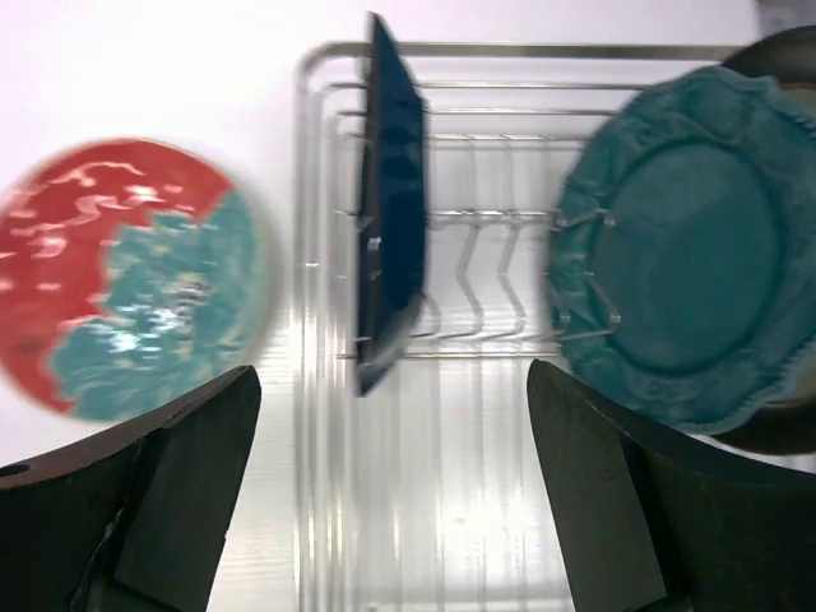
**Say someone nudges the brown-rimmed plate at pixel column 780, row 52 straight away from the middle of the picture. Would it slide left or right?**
Right

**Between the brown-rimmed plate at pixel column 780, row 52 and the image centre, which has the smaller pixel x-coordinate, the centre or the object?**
The centre

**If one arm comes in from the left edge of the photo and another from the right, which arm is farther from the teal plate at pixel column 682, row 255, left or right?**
Left

